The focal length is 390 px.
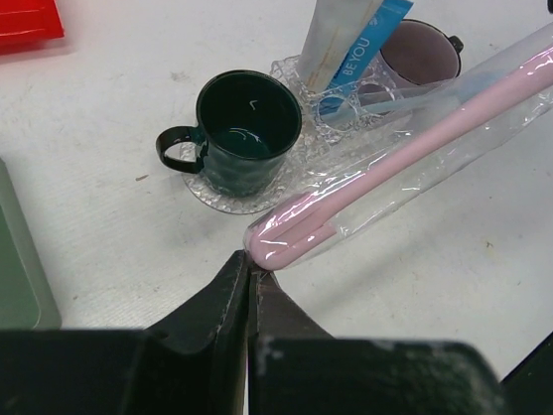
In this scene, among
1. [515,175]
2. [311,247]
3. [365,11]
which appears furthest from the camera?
[515,175]

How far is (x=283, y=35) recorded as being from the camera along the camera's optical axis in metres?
0.49

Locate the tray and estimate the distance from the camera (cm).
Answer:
(208, 198), 37.9 cm

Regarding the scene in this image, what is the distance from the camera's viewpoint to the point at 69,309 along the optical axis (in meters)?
0.31

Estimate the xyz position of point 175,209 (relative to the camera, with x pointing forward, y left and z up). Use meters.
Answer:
(0.368, 0.096, -0.002)

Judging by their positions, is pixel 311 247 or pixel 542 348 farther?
pixel 542 348

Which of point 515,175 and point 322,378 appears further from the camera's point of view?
point 515,175

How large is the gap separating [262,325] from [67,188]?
1.098ft

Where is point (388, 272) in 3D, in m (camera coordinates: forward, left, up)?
(0.392, -0.112, -0.065)

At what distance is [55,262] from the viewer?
32.5cm

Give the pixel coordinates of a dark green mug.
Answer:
(246, 124)

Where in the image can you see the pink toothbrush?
(417, 142)

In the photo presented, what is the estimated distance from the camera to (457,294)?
0.40m

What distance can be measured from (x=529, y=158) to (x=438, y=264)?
0.21m

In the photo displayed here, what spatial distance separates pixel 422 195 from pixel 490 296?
12.6 centimetres

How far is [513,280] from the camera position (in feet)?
1.38

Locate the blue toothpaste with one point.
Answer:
(370,45)

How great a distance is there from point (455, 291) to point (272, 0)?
41.3 centimetres

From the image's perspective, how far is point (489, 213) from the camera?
1.476ft

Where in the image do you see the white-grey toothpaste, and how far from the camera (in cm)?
(342, 20), 30.2 cm

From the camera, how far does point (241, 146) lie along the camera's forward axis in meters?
0.39

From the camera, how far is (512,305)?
409 mm
